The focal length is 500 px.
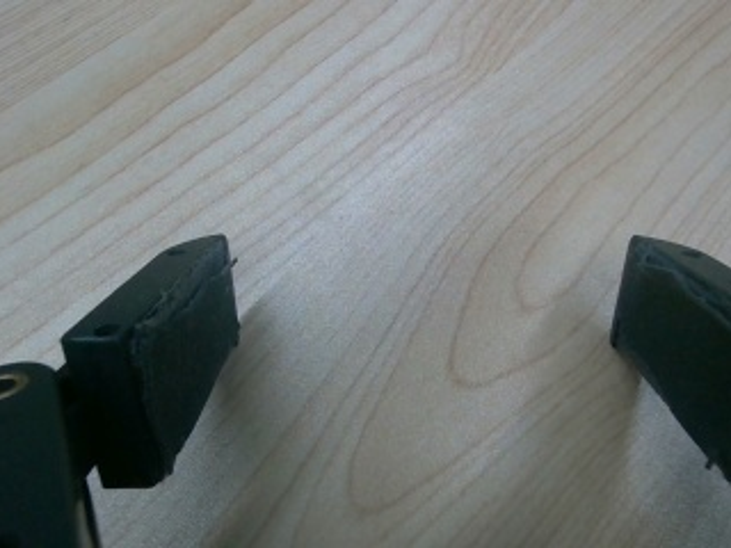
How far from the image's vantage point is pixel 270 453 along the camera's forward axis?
94 millimetres

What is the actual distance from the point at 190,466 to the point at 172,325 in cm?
3.7

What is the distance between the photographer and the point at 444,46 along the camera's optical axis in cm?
13.8

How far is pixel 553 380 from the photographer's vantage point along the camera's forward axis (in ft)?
0.323

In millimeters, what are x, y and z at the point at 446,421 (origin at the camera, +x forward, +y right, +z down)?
(96, 16, 29)

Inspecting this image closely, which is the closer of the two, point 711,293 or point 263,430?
point 711,293

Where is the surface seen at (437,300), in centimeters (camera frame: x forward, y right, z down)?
(10.6, 1.6, 0.6)

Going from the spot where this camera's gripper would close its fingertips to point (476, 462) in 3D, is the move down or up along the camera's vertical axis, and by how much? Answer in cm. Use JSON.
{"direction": "down", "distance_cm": 3.3}

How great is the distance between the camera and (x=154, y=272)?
0.079 m

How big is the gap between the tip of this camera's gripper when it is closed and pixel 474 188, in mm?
26

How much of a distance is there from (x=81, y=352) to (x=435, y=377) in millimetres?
62

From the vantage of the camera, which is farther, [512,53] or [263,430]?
[512,53]

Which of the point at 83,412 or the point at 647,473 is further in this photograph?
the point at 647,473

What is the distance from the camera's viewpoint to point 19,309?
0.107m

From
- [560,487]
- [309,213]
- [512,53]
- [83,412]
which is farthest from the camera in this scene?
[512,53]

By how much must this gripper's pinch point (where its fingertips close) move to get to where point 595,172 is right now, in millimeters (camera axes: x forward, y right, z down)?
(8, 41, -27)

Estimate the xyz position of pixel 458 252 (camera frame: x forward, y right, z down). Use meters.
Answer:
(0.111, 0.021, -0.005)

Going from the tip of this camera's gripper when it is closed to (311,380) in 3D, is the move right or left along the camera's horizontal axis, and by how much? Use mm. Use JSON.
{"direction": "left", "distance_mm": 26}

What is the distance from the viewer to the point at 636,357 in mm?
88

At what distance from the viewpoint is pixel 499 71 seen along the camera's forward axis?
133mm

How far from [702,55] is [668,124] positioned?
0.096ft

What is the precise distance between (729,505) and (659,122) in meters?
0.091

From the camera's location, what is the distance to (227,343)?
0.096 m

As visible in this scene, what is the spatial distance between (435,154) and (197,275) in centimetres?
6.8

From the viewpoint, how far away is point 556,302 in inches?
4.14

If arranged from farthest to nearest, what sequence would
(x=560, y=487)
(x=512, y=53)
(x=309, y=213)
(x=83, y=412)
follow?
(x=512, y=53) → (x=309, y=213) → (x=560, y=487) → (x=83, y=412)

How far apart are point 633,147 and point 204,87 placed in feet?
0.368
